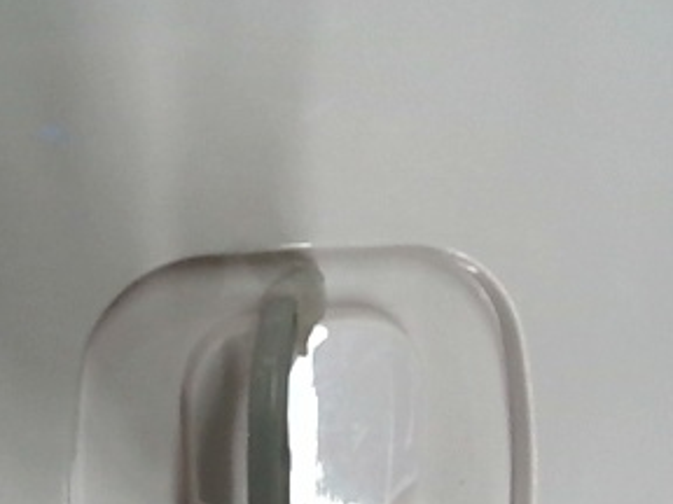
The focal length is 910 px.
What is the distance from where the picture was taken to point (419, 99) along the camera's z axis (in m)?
0.205

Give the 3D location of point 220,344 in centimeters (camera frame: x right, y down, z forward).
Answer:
(-2.6, 2.1, 20.1)

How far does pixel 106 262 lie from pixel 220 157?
33mm

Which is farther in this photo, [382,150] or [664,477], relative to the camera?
[664,477]

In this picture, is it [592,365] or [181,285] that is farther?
[592,365]

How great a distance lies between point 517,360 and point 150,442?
0.089 m

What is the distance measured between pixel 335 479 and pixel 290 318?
0.052m

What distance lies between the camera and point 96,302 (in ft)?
0.639

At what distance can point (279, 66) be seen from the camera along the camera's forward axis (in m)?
0.197

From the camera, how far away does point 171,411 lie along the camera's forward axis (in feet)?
0.656

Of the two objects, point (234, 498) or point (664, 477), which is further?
point (664, 477)

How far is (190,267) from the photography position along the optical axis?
199mm

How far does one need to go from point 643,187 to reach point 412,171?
5.6 cm

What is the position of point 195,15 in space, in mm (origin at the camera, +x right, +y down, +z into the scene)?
(-29, -49, 191)

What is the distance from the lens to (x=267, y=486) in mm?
158

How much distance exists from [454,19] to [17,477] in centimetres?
13.9

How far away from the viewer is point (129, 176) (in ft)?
0.631

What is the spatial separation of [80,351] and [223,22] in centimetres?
7.6

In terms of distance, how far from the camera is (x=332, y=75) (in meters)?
0.200

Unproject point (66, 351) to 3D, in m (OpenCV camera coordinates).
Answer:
(-0.059, 0.022, 0.195)

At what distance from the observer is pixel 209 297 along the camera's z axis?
200mm
